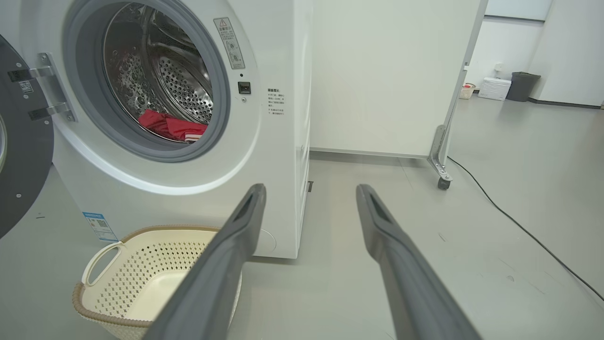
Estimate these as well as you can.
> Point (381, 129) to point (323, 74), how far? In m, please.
approx 0.342 m
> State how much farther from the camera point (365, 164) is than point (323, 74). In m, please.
Looks like 0.233 m.
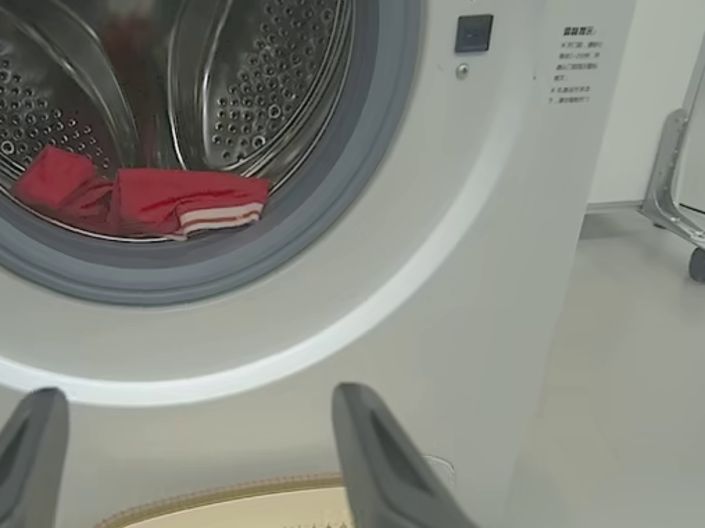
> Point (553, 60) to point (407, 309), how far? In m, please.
approx 0.176 m
